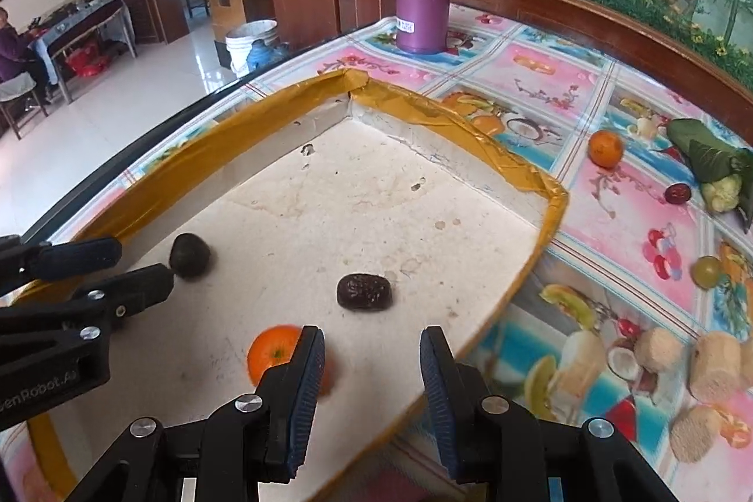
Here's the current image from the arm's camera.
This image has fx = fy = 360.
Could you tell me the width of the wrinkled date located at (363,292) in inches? about 0.7 in
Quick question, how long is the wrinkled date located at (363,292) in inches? about 1.0 in
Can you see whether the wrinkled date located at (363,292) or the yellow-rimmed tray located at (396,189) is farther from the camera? the yellow-rimmed tray
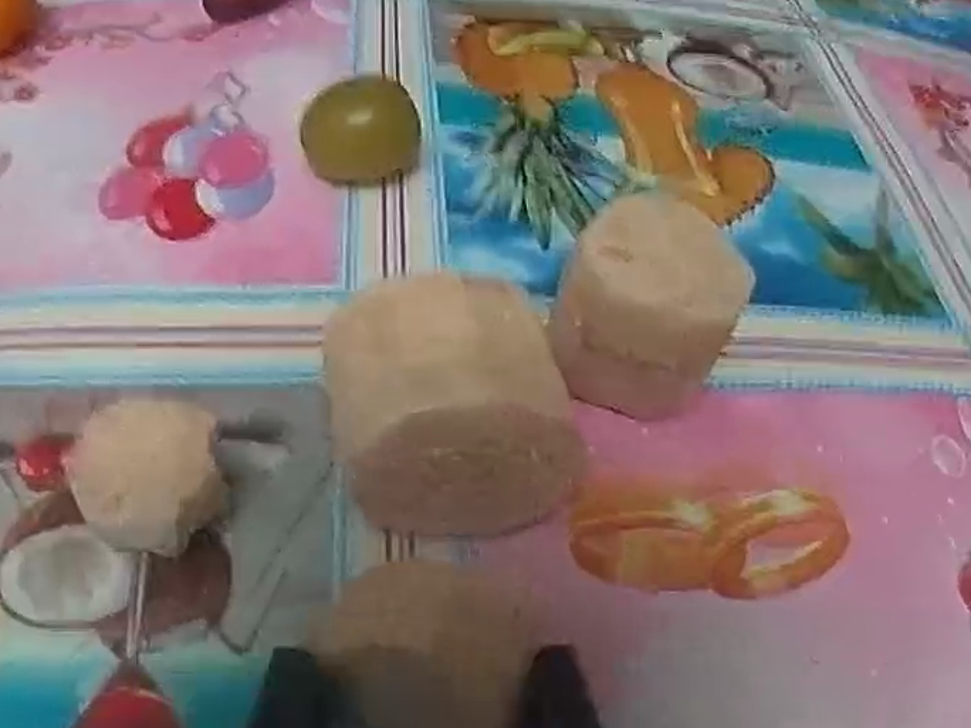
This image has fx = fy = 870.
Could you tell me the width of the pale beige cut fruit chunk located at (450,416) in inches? about 1.3 in
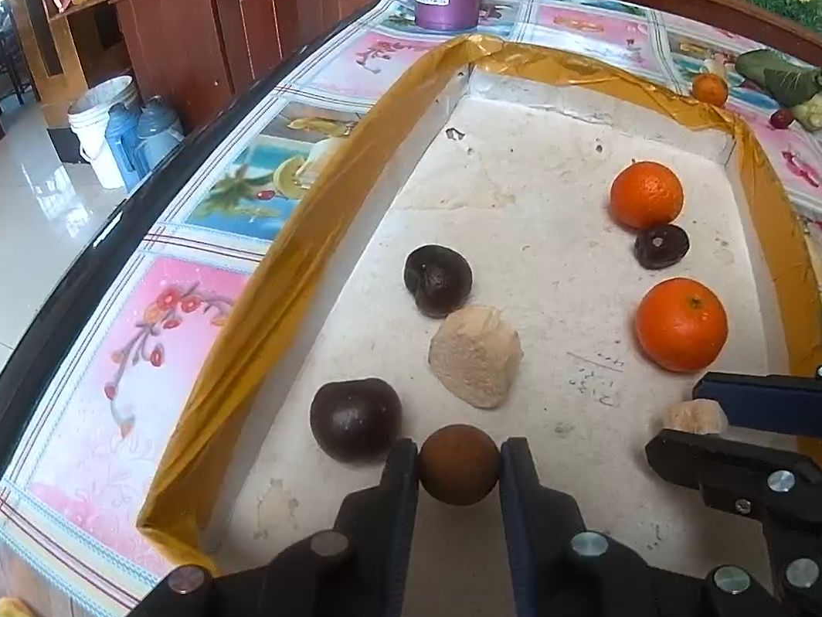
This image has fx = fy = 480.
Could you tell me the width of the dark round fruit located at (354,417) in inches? about 1.0 in
